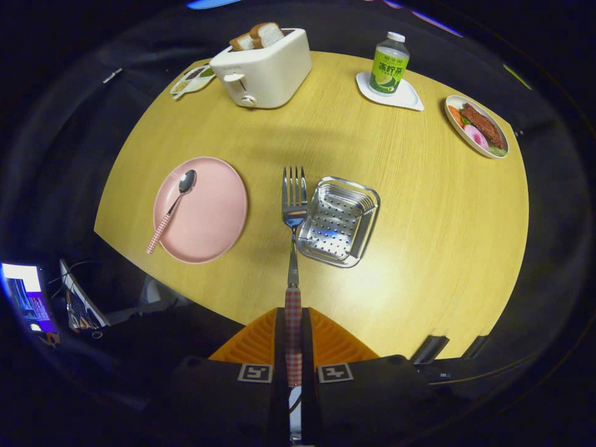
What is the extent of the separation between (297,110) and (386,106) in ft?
0.59

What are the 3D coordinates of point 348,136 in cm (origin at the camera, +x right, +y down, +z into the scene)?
(8.9, -17.6, 32.0)

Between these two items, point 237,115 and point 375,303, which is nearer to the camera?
point 375,303

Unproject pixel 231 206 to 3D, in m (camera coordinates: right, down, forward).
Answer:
(-0.113, -0.034, 0.331)

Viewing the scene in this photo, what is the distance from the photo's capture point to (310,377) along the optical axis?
6.1 centimetres

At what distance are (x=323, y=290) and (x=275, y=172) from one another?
233mm

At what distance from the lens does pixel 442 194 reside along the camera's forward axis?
28.4cm

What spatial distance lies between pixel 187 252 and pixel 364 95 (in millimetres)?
494

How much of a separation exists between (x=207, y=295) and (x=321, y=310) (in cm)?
20.9

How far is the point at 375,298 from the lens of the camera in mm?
284

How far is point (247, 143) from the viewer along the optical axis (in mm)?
348

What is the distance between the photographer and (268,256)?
1.046 ft

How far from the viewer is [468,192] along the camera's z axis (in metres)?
0.27

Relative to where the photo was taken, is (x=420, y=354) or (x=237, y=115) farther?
(x=237, y=115)

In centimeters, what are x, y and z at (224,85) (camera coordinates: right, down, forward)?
(-13.4, -29.6, 27.3)

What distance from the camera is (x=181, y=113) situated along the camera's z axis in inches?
15.36

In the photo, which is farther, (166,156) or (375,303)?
(166,156)

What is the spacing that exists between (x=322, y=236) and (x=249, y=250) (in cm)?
12.4

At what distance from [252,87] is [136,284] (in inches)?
62.57

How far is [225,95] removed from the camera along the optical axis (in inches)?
14.78

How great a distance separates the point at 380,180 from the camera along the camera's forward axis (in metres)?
0.30
